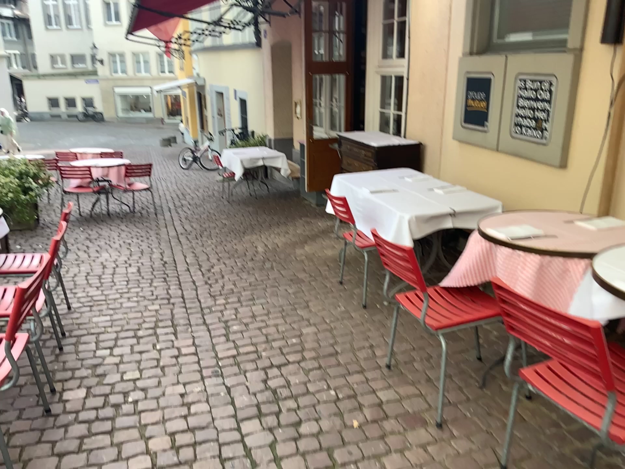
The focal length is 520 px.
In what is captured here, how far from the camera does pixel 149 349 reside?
300 centimetres

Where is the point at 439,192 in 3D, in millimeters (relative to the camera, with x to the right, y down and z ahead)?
(973, -307, 3830)

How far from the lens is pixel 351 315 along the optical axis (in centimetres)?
342

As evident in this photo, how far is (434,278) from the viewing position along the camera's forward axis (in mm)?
3994

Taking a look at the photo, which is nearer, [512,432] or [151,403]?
[512,432]

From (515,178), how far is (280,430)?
8.84ft

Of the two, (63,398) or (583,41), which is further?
(583,41)

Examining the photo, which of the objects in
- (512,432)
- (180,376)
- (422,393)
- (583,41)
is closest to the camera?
(512,432)

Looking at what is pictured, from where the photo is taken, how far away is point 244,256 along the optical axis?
4938 millimetres

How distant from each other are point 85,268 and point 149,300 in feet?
3.69

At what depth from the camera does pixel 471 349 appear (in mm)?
2850

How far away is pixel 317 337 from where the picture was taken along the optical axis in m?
3.11

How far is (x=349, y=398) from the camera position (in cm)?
242

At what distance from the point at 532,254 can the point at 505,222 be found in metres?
0.37

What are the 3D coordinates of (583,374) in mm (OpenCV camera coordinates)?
(823, 414, 1552)

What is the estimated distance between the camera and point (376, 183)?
416 centimetres

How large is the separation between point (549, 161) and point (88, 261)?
398 centimetres

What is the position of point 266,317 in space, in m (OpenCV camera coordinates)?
(-0.27, 0.55, 3.45)

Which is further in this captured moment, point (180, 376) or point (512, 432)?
point (180, 376)

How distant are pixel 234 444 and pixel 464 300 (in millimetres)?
1201

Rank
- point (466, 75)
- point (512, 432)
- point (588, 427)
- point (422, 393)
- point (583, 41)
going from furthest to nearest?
point (466, 75)
point (583, 41)
point (422, 393)
point (512, 432)
point (588, 427)

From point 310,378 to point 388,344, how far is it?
540mm

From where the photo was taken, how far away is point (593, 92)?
3121 mm
